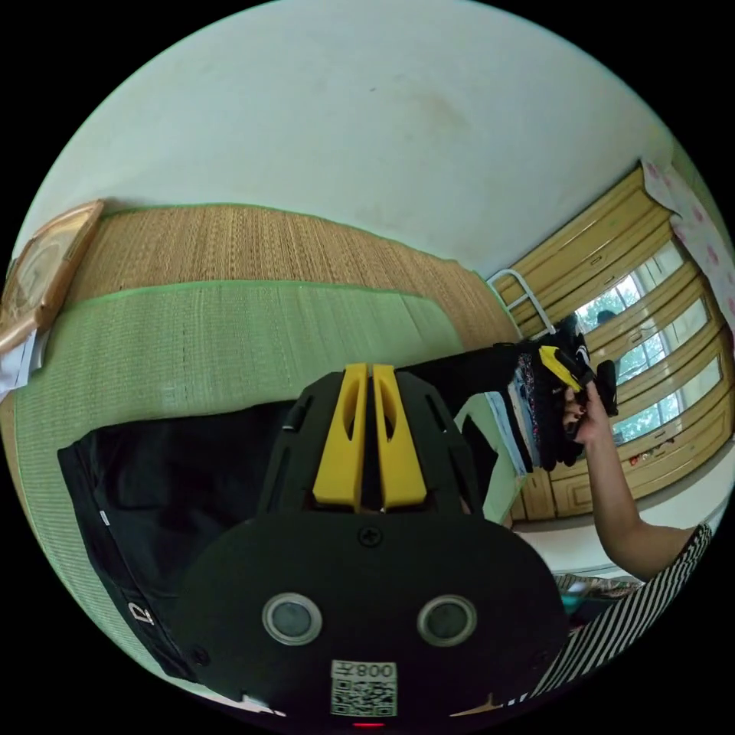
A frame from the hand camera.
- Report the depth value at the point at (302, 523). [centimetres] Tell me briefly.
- Its depth is about 4.8 centimeters.
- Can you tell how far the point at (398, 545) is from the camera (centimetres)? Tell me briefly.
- 4.4 centimeters or so.
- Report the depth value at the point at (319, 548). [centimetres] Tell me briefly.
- It's roughly 4.3 centimeters from the lens.
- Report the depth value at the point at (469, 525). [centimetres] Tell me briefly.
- The camera is 4.7 centimeters from the point at (469, 525).
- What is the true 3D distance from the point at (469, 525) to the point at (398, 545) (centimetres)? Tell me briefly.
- approx 2.1 centimeters
